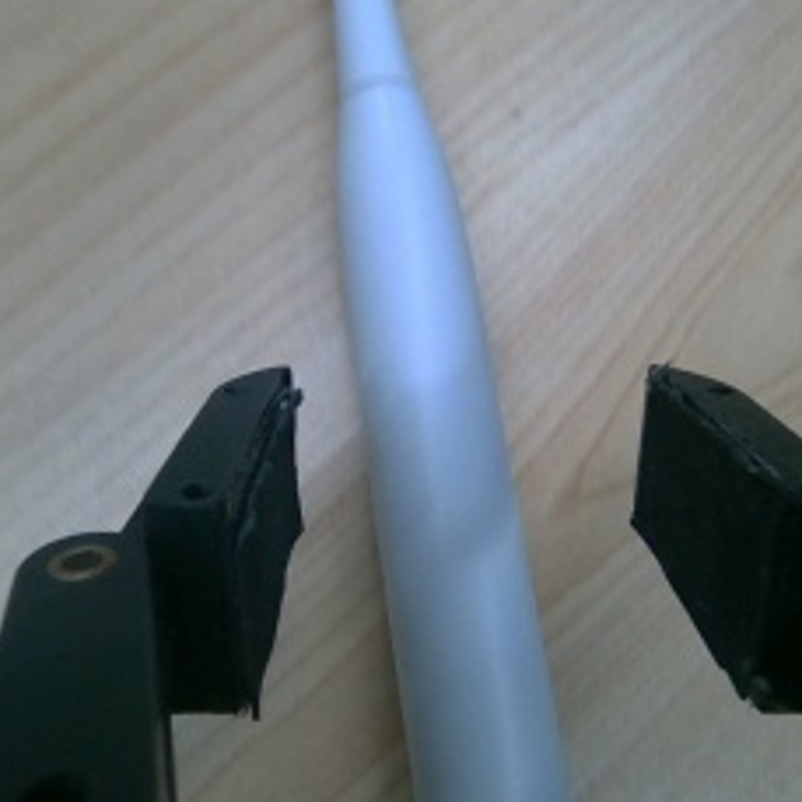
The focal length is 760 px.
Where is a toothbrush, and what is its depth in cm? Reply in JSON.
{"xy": [436, 436], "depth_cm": 13.0}
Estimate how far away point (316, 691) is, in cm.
13.8
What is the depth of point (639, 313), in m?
0.153
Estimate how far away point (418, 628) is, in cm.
12.6
